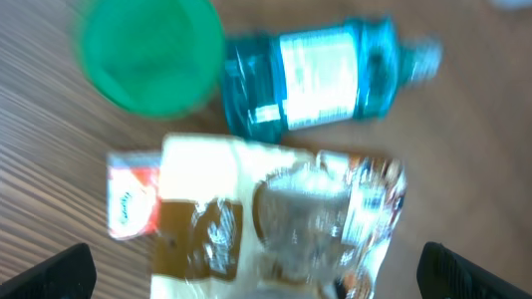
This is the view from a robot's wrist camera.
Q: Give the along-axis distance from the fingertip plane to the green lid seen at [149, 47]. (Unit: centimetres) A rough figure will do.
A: Roughly 8 cm.
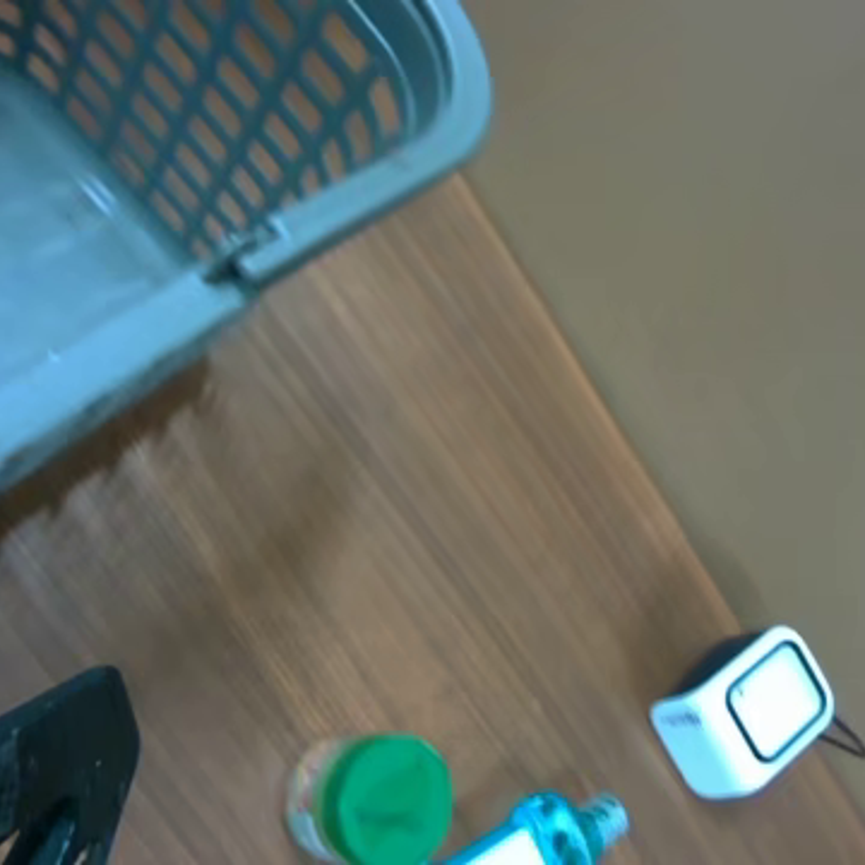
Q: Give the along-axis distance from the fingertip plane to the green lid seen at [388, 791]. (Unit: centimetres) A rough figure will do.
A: Roughly 21 cm.
